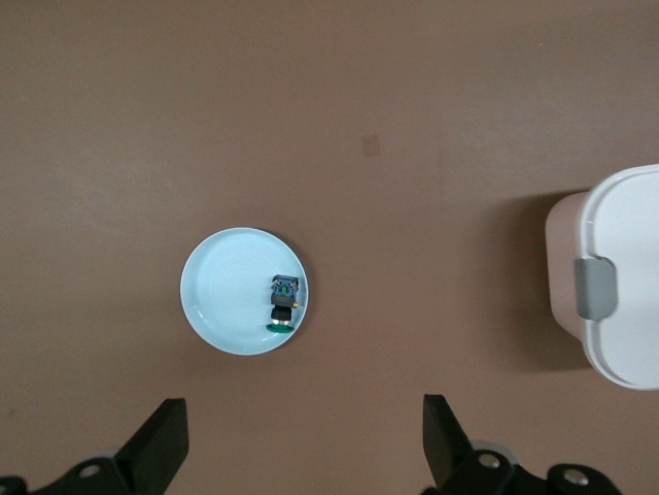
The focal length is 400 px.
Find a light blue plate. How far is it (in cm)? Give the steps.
Pixel: (230, 270)
Endpoints: (180, 291), (307, 291)
Apparent span = 307 - 180 = 127 px
Physical span ≈ 18.3 cm
Depth = focal length × physical span / apparent span = 400 × 18.3 / 127 = 57.6 cm
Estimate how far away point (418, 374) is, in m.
0.589
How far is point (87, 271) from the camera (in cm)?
59.5
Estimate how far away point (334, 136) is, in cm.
55.9
